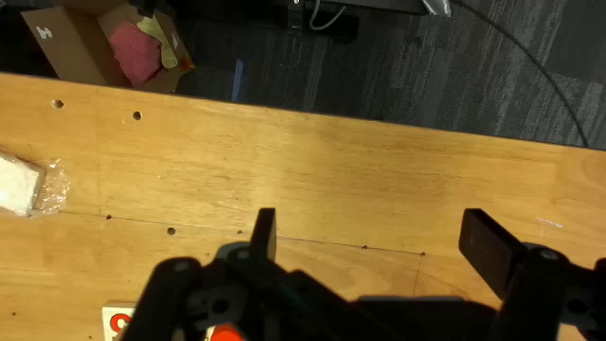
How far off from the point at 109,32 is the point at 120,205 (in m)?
0.809

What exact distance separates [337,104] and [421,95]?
290 mm

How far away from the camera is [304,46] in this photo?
3.827ft

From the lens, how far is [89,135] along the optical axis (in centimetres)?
36.6

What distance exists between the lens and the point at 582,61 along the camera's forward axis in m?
1.184

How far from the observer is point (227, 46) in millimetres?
1166

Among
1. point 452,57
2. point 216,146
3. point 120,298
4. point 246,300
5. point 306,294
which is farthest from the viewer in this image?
point 452,57

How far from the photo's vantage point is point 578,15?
114.9cm

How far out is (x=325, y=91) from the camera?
1204 mm

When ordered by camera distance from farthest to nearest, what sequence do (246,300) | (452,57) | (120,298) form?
(452,57), (120,298), (246,300)

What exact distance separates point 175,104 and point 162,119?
2.2 centimetres

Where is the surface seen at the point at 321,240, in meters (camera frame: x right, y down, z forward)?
(0.019, 0.078, 0.398)

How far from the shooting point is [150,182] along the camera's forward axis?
379mm

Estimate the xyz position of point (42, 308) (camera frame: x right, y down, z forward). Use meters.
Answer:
(-0.315, 0.163, 0.417)

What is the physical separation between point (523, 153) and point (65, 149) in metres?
0.489

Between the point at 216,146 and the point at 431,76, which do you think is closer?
the point at 216,146

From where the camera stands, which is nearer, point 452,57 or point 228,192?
point 228,192

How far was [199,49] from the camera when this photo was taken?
1.168m

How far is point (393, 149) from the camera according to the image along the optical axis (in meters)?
0.372

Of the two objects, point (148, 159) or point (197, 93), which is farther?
point (197, 93)

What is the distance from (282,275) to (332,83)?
115.6 centimetres

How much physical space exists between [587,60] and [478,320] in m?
1.489

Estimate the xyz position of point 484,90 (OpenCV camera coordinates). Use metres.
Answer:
(0.622, -0.286, 1.205)
